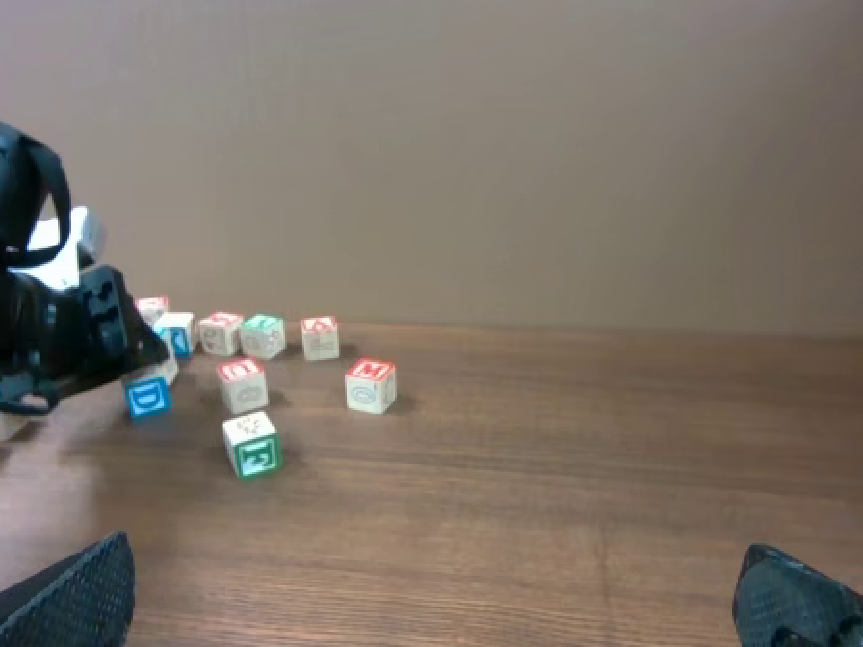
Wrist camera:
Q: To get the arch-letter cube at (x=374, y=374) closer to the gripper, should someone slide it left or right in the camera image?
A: right
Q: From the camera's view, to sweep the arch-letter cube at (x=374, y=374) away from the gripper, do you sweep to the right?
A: no
